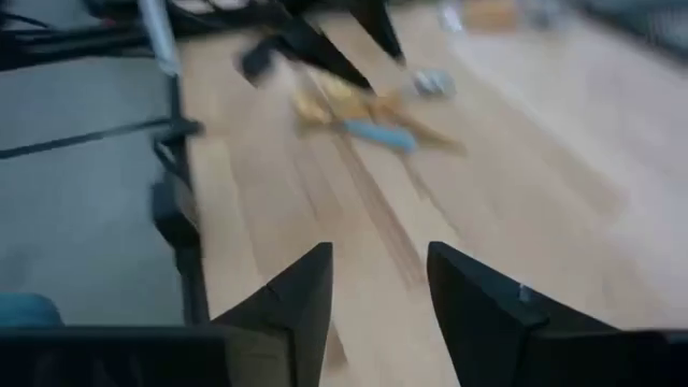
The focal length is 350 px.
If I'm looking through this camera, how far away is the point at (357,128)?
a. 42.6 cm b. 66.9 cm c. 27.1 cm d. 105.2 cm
a.

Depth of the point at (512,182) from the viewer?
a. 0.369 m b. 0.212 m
a.

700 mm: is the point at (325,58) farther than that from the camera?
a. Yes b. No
b.

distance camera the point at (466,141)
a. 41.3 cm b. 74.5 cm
a.

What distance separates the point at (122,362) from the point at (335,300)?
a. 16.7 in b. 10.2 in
b.

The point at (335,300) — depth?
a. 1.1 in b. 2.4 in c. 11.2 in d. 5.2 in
c.

